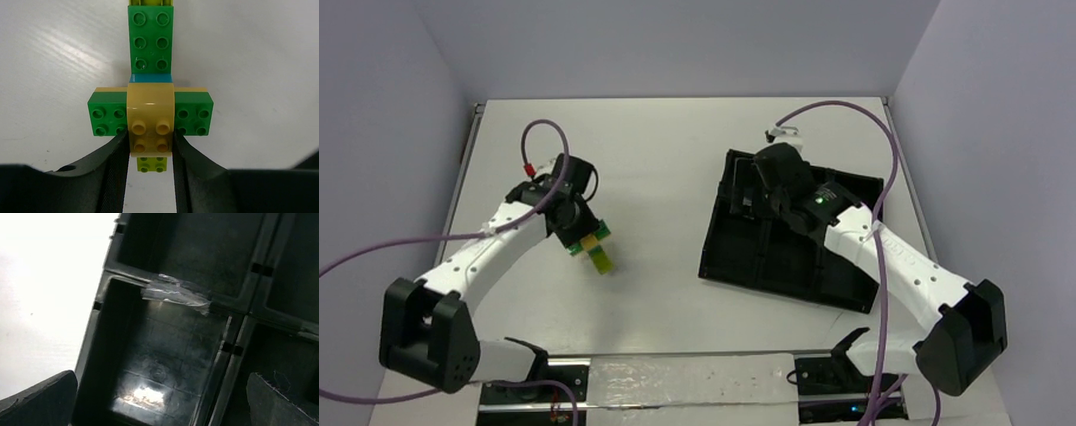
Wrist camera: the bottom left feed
Relative to the jaws, the side-to-side position of the black tray at [224, 347] is 4.7 cm to the right.
Along the gripper's pointing direction, the black tray at [224, 347] lies ahead of the fingertips by 6.6 cm.
